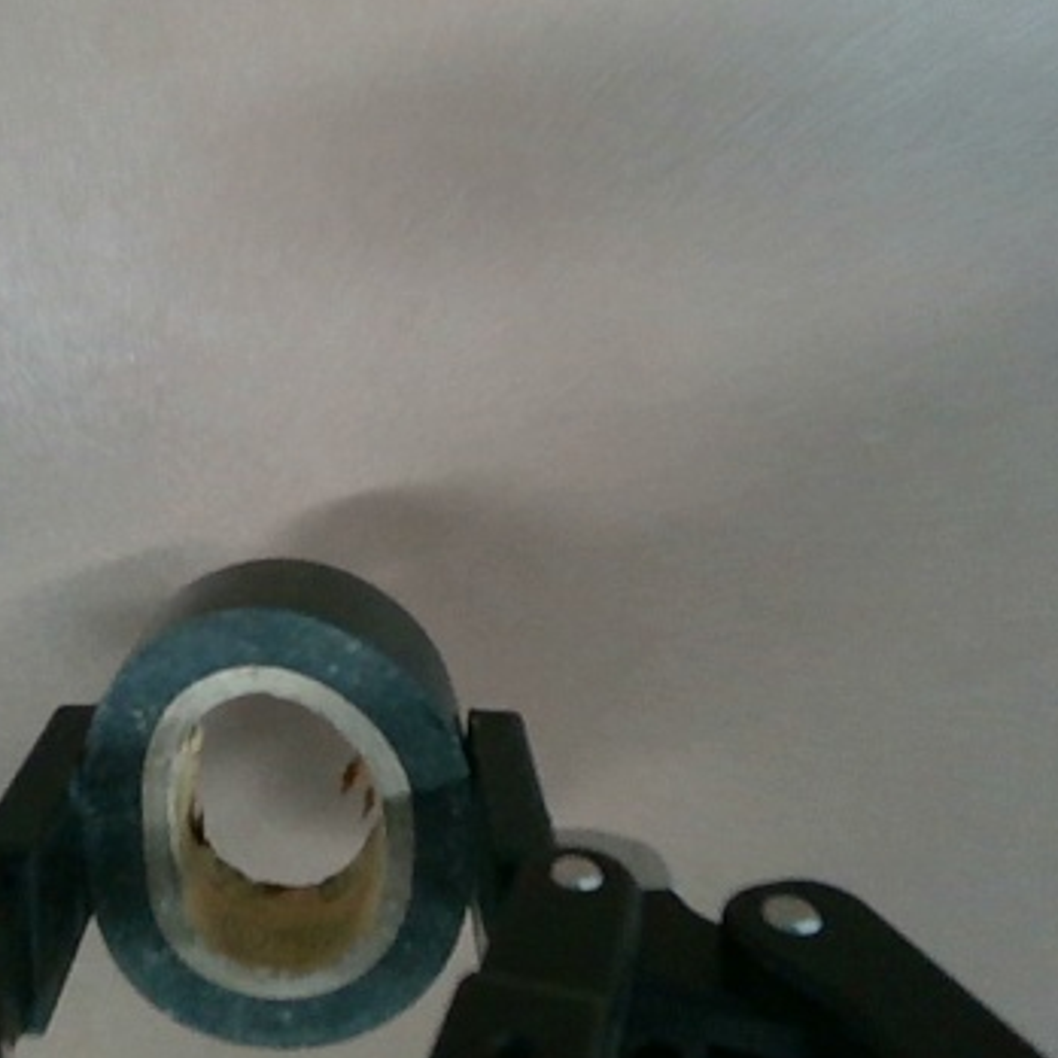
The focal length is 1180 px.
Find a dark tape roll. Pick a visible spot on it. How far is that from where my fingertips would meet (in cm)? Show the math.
Where the fingertips would meet: at (285, 823), depth ≈ 16.4 cm
Dark tape roll: at (250, 959), depth ≈ 14.0 cm
Forward = object depth - fingertip depth = 14.0 - 16.4 = -2.4 cm
Right of the fingertips ≈ -0.3 cm
Down from the fingertips ≈ 0.7 cm
Straight-line distance = √(forward² + right² + down²) = √((-2.4)² + (-0.3)² + 0.7²) = 2.5 cm
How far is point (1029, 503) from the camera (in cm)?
18.1
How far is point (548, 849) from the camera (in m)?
0.122
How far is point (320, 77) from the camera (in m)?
0.174
